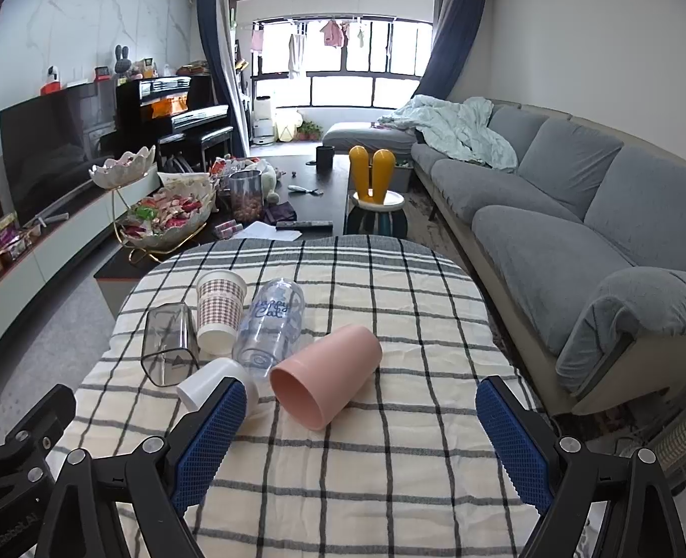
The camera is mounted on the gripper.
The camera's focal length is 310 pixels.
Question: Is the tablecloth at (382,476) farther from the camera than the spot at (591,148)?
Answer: no

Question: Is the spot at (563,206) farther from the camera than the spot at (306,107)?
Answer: no

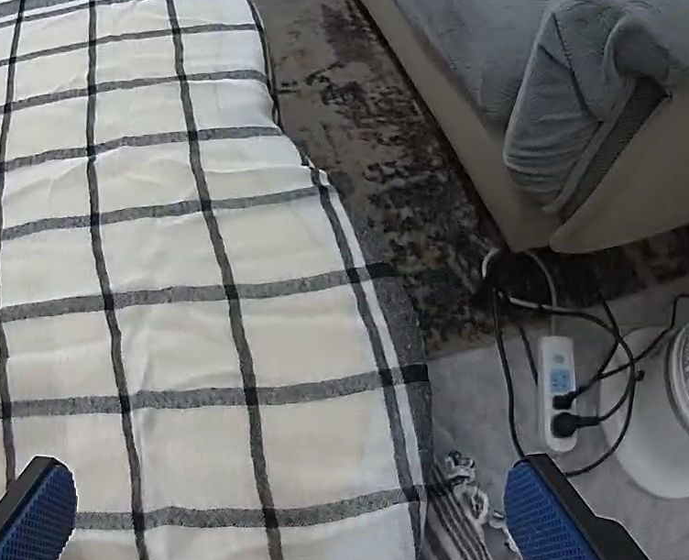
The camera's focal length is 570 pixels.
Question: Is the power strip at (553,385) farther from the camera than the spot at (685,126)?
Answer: yes

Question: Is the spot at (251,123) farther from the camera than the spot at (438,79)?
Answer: no

